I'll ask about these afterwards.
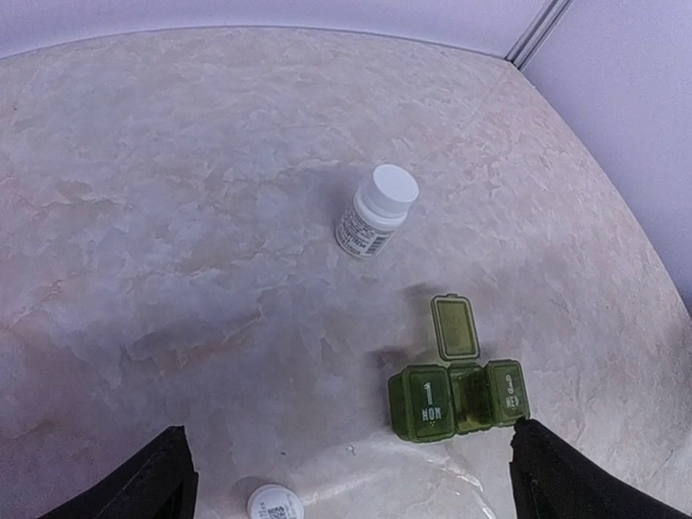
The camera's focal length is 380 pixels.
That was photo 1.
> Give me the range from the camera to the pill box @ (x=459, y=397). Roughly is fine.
0.20m
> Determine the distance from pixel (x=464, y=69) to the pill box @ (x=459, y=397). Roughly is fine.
0.46m
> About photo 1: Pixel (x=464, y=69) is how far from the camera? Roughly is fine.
0.48m
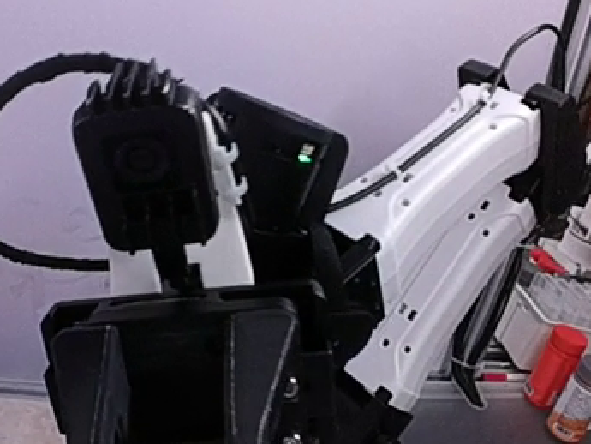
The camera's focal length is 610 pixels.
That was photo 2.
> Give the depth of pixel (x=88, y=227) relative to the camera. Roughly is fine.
0.59m
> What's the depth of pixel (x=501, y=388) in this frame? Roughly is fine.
0.78m
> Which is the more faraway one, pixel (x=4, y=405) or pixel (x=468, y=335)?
pixel (x=468, y=335)
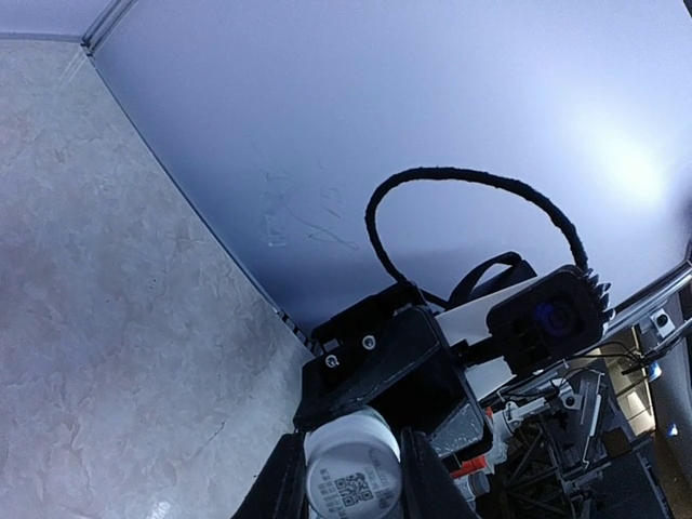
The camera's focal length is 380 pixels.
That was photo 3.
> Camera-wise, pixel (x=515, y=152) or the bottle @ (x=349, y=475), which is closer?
the bottle @ (x=349, y=475)
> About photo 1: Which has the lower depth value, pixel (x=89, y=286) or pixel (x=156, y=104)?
pixel (x=89, y=286)
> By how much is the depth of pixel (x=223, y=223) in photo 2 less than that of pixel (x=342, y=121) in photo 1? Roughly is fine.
0.11m
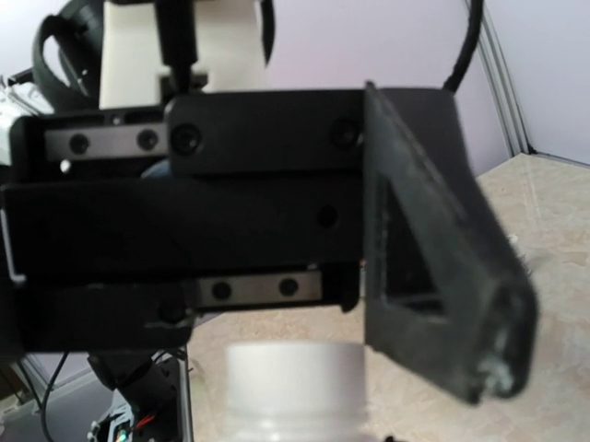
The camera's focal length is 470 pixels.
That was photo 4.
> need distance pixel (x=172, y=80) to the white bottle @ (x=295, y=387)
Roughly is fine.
0.10m
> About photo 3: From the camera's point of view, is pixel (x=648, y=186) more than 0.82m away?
nope
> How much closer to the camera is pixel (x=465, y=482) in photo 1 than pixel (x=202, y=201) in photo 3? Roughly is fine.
0.45m
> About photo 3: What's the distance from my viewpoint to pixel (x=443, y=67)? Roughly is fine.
0.51m
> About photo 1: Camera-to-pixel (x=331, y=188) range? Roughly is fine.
0.27m
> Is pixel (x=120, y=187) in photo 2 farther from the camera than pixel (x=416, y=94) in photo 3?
nope
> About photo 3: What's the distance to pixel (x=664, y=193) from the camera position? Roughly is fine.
0.52m
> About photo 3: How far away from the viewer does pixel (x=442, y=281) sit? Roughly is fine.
0.64m
